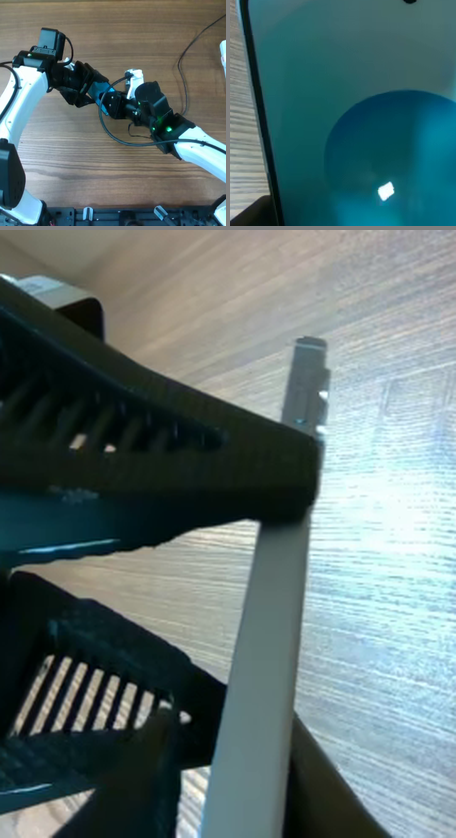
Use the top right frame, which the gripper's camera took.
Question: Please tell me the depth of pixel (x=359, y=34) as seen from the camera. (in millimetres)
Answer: 74 mm

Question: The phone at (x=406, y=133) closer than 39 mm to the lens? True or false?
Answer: False

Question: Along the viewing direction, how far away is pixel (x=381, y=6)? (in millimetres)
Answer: 71 mm

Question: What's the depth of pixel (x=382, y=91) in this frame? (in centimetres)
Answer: 7.8 cm

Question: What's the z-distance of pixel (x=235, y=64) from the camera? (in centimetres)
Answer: 21.8 cm

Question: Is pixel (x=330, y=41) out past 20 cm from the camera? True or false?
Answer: False

